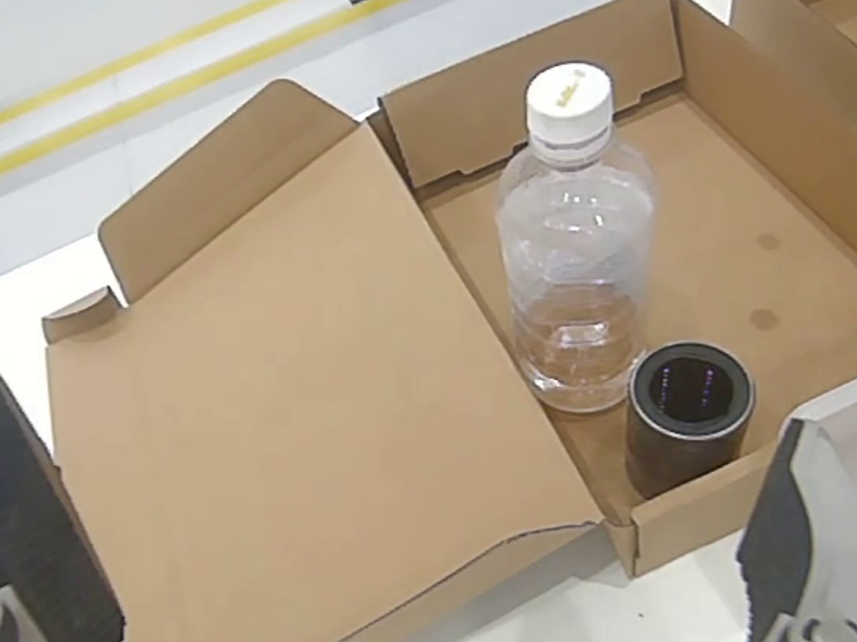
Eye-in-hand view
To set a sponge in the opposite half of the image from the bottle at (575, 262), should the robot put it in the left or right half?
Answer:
Left
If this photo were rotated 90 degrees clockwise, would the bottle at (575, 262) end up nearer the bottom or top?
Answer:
Bottom
